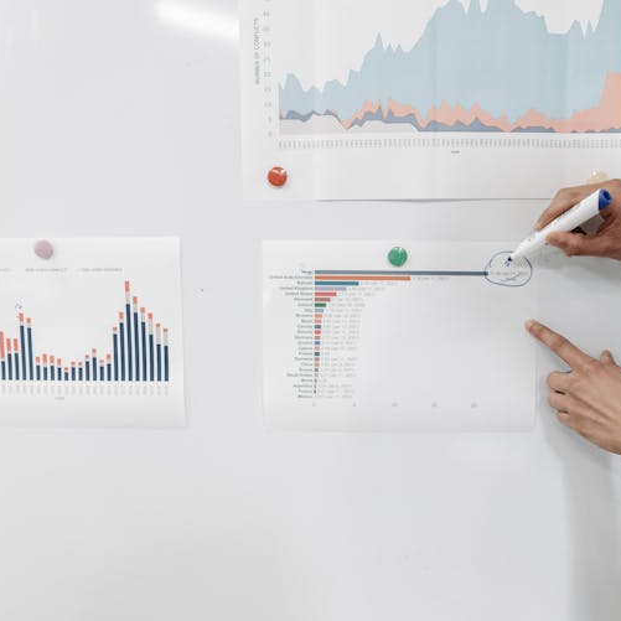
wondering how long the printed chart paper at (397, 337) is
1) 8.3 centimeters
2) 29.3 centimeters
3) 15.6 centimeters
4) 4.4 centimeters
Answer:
2)
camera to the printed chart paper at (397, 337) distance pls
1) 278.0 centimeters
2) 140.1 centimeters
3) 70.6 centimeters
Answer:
3)
